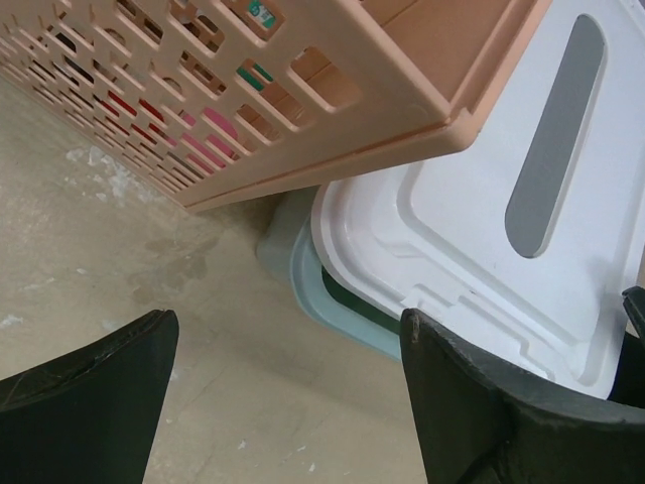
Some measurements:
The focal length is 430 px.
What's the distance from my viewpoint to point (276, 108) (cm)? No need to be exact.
12 centimeters
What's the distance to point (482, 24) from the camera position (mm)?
101 millimeters
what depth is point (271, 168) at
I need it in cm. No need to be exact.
15 centimeters
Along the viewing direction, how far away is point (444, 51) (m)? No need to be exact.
0.11 meters
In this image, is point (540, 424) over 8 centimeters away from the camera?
no
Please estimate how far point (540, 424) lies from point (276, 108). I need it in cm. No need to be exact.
10 centimeters
